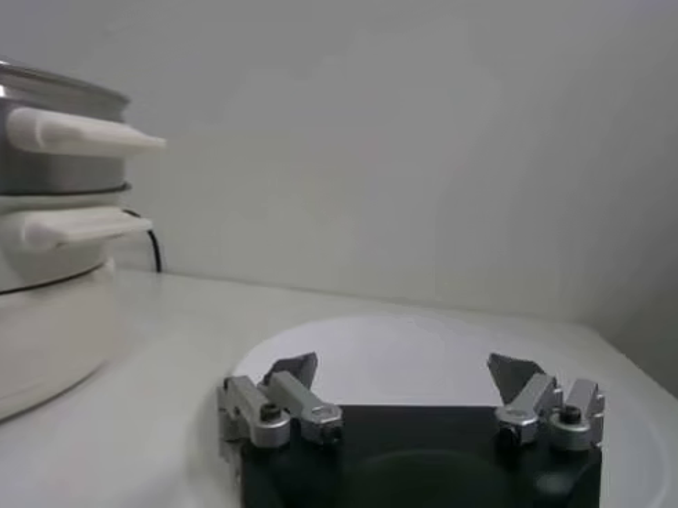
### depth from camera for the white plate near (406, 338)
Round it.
Somewhere near 46 centimetres.

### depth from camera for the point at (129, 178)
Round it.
Somewhere near 67 centimetres.

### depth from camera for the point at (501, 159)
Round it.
Somewhere near 60 centimetres.

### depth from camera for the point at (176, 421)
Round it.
Somewhere near 32 centimetres.

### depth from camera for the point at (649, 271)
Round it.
Somewhere near 61 centimetres.

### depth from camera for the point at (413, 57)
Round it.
Somewhere near 59 centimetres.

